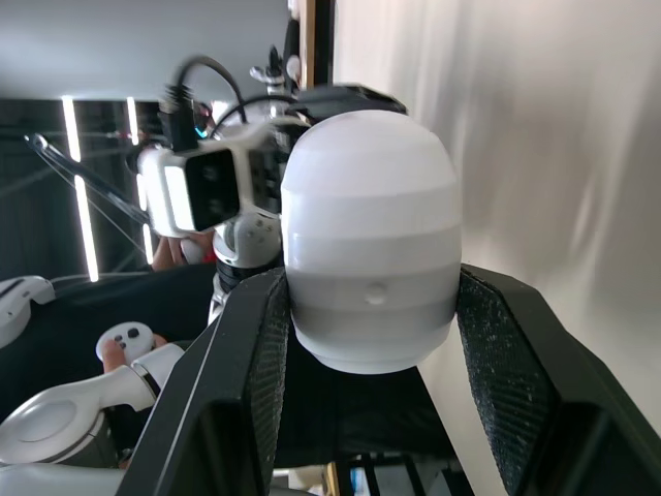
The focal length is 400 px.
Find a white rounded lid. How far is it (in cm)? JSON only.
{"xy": [371, 237], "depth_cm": 8.3}
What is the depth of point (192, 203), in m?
0.201
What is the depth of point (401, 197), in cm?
8.4
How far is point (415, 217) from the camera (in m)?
0.084
